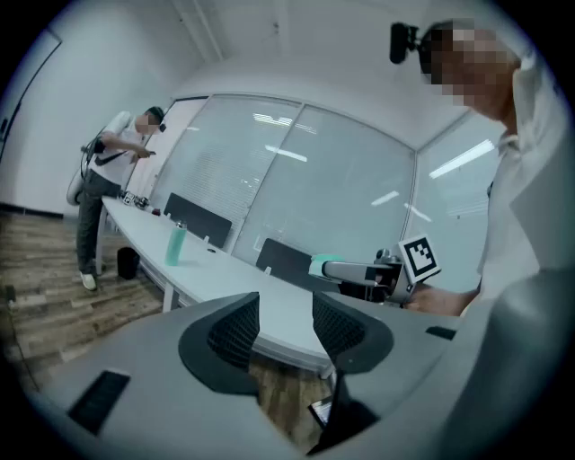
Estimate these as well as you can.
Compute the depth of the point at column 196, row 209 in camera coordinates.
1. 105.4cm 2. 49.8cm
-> 1
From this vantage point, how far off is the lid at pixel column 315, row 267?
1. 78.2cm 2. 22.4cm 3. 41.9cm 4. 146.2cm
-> 2
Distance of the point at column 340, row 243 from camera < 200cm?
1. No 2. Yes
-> 2
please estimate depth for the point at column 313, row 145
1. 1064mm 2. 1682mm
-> 1
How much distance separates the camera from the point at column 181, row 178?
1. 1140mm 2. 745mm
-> 1
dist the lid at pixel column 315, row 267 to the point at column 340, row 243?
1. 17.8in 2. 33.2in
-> 2
